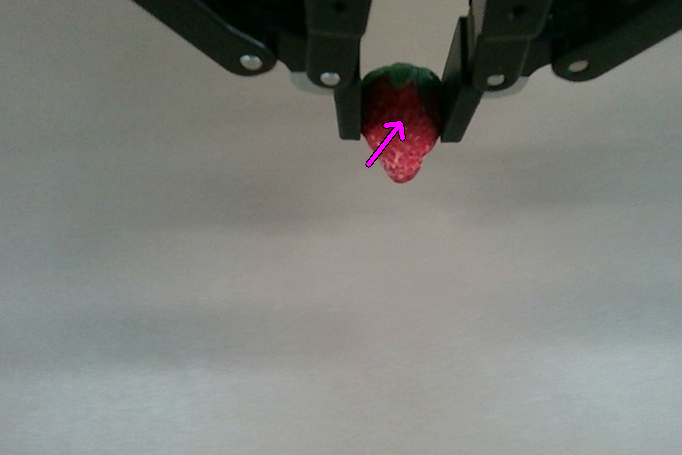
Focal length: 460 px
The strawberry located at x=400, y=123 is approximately 2.6 cm in width.
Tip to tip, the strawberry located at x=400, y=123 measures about 3.8 cm.
